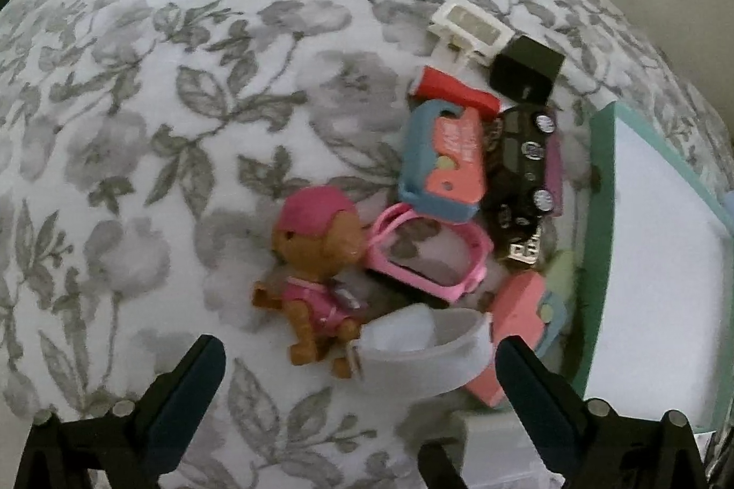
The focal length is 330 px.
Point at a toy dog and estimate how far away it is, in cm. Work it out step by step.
Location: (320, 236)
Edge pixels: (303, 364), (315, 186)
Apparent size = sqrt((315 - 303)^2 + (364 - 186)^2) = 178 px
Real size ≈ 7.6 cm
Depth = focal length * real size / apparent size = 330 * 7.6 / 178 = 14.1 cm
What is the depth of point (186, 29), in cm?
18.0
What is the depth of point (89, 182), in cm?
15.4
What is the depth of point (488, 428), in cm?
13.3
